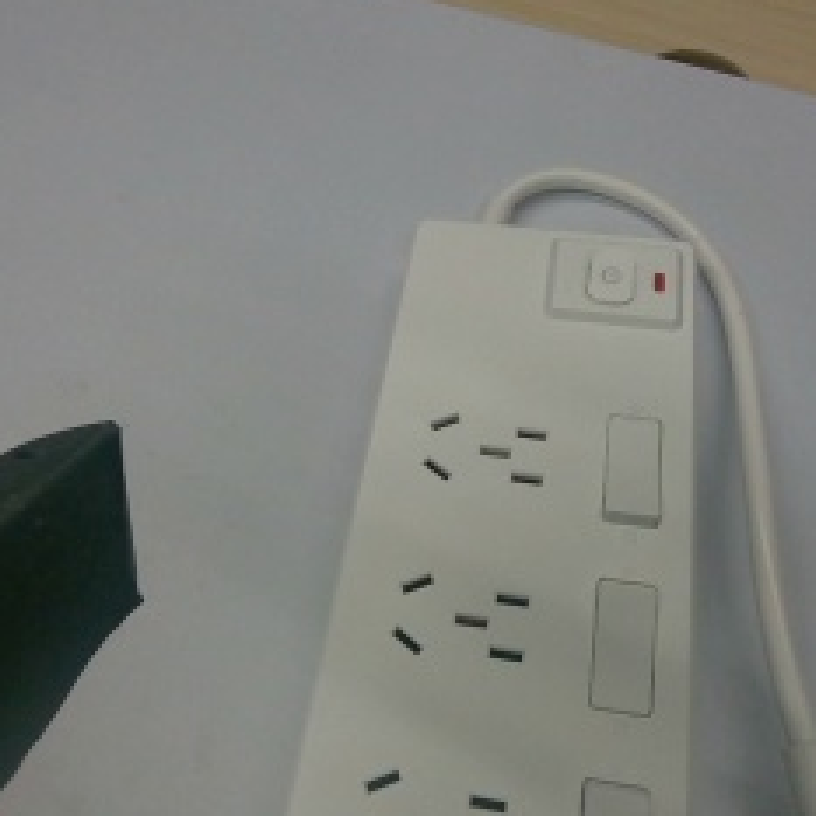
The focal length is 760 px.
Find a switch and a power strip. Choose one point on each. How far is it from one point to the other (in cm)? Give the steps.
Switch: pixel (635, 432), depth ~ 20.0 cm
Power strip: pixel (502, 709), depth ~ 17.1 cm
Difference across the image ~ 7.2 cm
Depth difference = 20.0 - 17.1 = 2.9 cm
Straight-line distance = sqrt(difference across the image**2 + depth difference**2) = sqrt(7.2**2 + 2.9**2) = 7.8 cm
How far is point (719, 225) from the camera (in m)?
0.260
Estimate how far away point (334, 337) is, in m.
0.250
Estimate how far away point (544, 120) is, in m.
0.290
